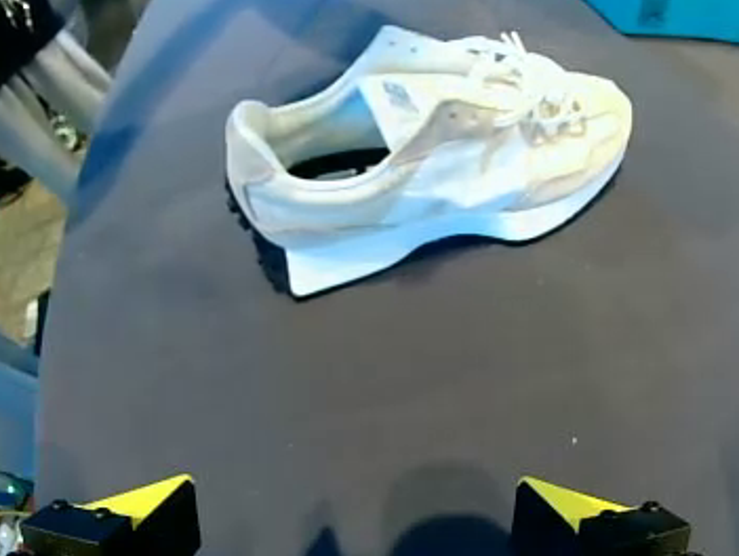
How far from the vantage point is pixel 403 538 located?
21.3 centimetres

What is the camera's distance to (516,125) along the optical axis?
0.228m

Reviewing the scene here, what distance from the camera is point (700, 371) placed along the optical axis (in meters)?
0.224

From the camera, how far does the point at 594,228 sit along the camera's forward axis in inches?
11.21

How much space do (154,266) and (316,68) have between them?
0.258 metres

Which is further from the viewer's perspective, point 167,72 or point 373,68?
point 167,72

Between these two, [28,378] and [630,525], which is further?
[28,378]

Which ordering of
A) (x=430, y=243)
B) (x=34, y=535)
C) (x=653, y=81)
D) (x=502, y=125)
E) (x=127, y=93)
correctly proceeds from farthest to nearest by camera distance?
(x=127, y=93) → (x=653, y=81) → (x=430, y=243) → (x=502, y=125) → (x=34, y=535)

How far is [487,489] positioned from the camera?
219 mm

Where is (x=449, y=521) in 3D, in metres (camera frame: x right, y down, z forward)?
(0.045, 0.132, 0.214)

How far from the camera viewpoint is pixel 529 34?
1.338 ft

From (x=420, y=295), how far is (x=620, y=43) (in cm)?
38.9

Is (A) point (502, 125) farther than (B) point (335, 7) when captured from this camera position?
No

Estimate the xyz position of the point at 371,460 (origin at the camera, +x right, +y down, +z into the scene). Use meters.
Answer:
(0.002, 0.103, 0.238)

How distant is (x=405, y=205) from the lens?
0.799 ft

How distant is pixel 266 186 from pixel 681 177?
1.048 feet

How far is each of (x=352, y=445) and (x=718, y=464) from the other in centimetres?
23.5

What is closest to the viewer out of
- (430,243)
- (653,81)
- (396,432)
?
(396,432)

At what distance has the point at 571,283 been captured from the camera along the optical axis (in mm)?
269

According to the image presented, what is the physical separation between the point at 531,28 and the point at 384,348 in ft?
1.288

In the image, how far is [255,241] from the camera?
327 millimetres

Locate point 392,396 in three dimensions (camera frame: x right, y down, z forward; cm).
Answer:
(1.4, 7.0, 25.4)

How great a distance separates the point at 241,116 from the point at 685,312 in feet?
0.985
